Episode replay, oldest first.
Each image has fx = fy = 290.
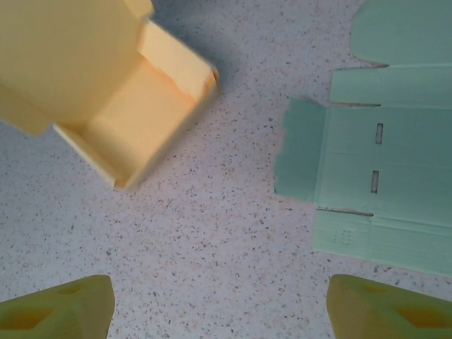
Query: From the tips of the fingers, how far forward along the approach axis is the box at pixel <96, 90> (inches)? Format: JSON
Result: {"result_in": 11.1}
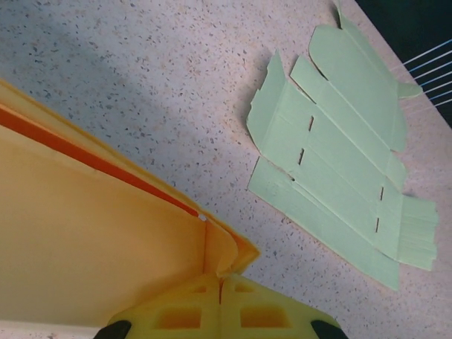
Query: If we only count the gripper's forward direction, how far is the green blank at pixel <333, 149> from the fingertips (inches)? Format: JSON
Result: {"result_in": 9.5}
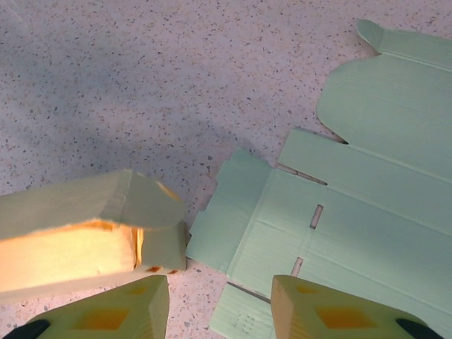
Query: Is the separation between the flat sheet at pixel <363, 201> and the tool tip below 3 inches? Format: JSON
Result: {"result": false}
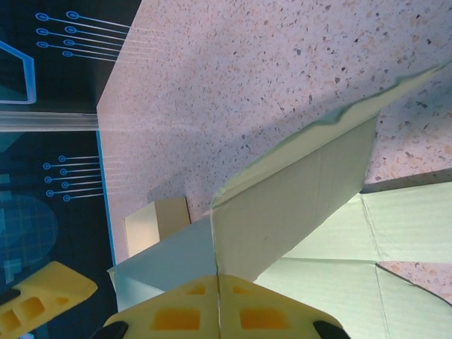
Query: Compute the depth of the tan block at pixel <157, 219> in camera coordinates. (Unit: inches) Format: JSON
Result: {"result_in": 12.6}
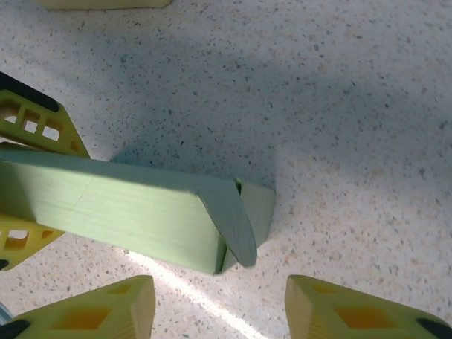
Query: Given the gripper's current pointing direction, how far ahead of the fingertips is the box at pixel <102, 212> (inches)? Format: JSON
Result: {"result_in": 1.9}
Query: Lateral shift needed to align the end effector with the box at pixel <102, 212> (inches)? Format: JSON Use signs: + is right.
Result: {"right_in": -2.2}
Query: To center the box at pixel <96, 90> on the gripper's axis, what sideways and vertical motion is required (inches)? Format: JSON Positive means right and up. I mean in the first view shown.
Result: {"right_in": -5.6, "up_in": 0.7}
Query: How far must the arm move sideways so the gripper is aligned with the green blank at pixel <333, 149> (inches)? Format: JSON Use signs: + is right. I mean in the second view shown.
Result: {"right_in": 5.1}
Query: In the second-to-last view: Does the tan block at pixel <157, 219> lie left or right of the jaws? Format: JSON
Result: {"result": "left"}
